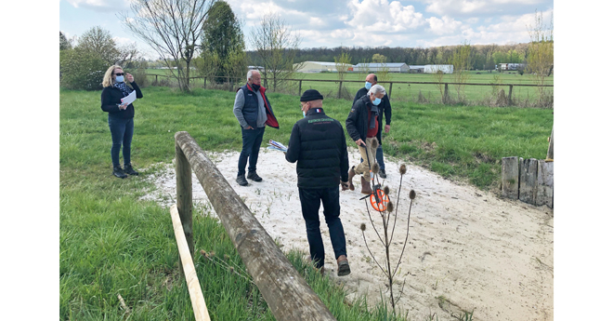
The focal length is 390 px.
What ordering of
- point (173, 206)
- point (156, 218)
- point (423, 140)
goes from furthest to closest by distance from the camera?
point (423, 140), point (156, 218), point (173, 206)

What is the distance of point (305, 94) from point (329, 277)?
6.22 ft

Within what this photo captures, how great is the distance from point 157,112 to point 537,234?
12390 millimetres

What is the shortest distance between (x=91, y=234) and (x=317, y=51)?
4821 centimetres

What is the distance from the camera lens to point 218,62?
2545cm

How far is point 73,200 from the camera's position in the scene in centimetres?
498

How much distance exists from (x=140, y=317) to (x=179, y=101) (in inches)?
628

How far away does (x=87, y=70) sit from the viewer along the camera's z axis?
2267cm

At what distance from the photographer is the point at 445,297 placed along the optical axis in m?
3.78

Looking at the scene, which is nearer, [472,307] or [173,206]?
[173,206]

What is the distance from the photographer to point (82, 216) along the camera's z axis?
424 centimetres

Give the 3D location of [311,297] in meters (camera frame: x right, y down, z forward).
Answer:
(0.01, 0.38, 1.08)

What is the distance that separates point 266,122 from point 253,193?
4.26 ft

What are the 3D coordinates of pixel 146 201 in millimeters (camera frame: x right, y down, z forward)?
(-2358, 601, 5668)

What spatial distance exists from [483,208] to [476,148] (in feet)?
9.56

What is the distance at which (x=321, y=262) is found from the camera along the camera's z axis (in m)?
4.06

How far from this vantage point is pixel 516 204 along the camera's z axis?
21.7 feet

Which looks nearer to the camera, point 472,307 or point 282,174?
point 472,307

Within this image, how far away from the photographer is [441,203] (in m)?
6.42

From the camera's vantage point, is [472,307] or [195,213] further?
[195,213]

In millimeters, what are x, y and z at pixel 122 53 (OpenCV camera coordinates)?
(-12979, -7519, 27109)

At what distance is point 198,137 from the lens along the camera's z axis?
1010 cm

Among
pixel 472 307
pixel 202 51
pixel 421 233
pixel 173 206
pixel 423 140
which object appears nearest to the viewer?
pixel 173 206
